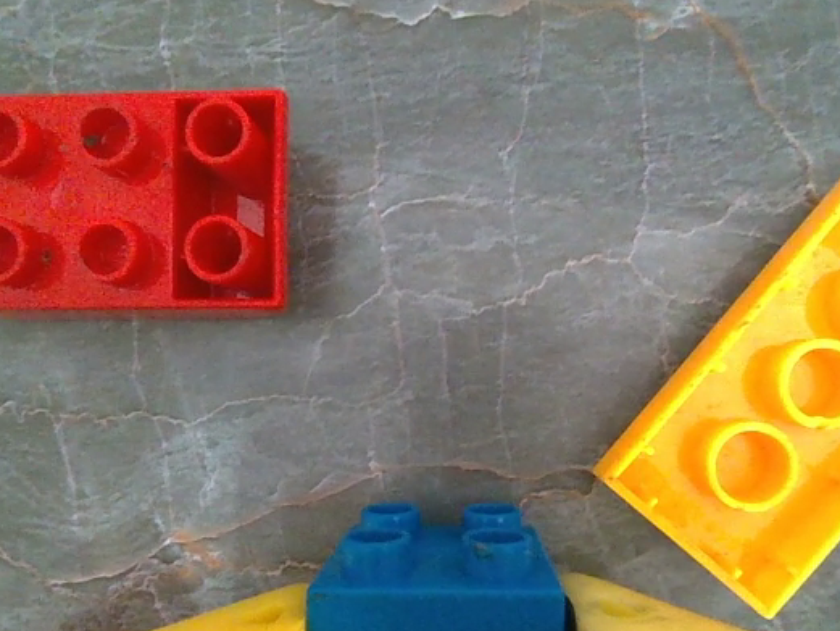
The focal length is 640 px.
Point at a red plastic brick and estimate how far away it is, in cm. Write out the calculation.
Position in the image: (139, 200)
Edge pixels: (105, 94), (105, 309)
Apparent size = 309 - 94 = 215 px
True size: about 3.0 cm
Depth = focal length * true size / apparent size = 640 * 3.0 / 215 = 8.9 cm
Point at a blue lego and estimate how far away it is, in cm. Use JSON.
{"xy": [436, 620], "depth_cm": 7.6}
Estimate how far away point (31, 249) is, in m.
0.088
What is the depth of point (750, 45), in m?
0.105
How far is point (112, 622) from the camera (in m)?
0.112
